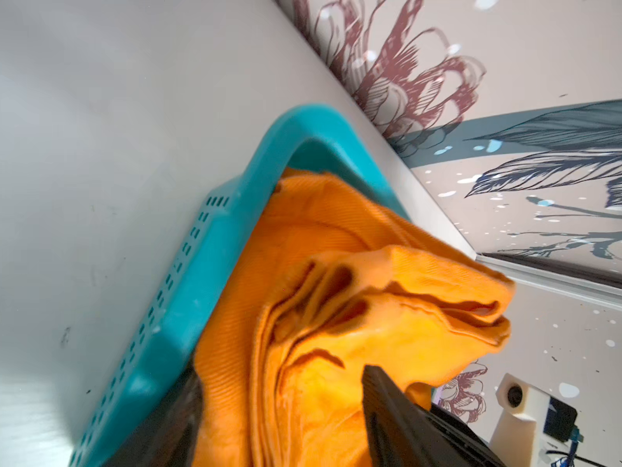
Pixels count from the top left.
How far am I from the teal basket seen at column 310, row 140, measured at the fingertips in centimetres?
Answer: 9.2 cm
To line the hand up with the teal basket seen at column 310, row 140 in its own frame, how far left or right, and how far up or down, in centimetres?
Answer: Right: 1.2 cm, up: 6.8 cm
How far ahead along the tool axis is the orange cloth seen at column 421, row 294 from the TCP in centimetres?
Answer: 5.5 cm
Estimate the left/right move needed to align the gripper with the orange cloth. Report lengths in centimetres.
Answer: Right: 7.8 cm
